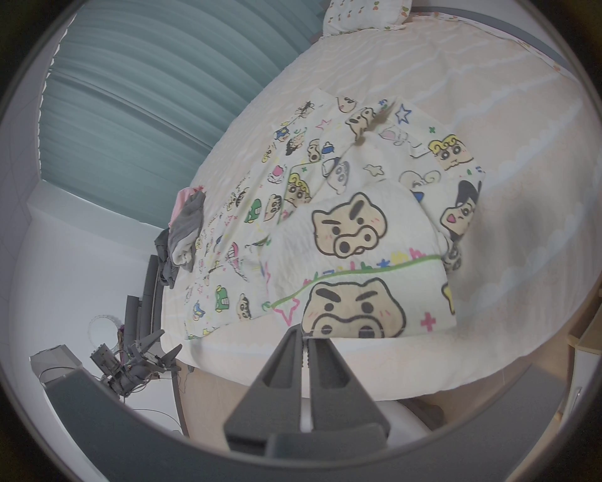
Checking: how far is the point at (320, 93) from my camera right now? 244 millimeters
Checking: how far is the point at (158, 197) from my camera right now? 1631 millimeters
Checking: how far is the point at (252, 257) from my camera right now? 234 millimeters
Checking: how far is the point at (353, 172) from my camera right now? 167 millimeters
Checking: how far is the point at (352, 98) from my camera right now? 218 millimeters
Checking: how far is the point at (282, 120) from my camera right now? 363 millimeters
